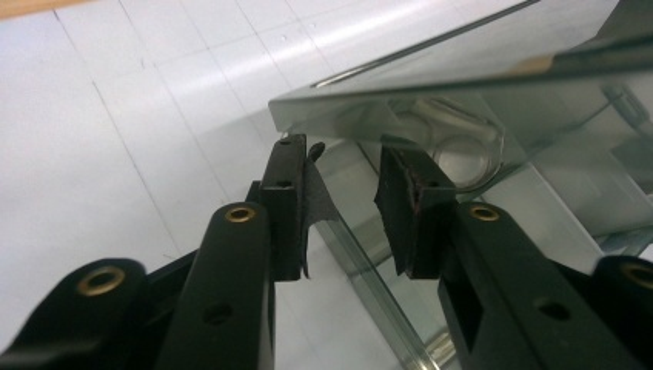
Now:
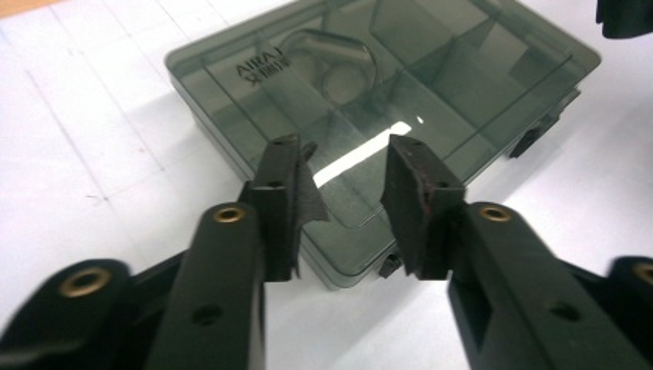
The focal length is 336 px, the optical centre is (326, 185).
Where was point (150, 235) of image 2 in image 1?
hidden
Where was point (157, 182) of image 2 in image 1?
hidden
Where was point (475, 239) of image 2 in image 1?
on the gripper
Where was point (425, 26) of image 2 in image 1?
[544, 99]
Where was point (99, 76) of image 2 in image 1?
[174, 98]
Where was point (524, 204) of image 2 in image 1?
hidden
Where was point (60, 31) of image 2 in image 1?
[130, 34]
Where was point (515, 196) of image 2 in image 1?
hidden
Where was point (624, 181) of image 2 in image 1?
out of view
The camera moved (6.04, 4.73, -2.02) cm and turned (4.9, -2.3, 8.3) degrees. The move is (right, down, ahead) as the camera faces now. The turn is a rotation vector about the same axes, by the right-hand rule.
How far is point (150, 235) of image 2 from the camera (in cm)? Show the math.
Match in image 1: hidden, so can't triangulate
Depth by eye: about 16.4 cm
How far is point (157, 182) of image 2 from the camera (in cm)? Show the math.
Match in image 1: hidden, so can't triangulate
Depth by eye: about 17.6 cm
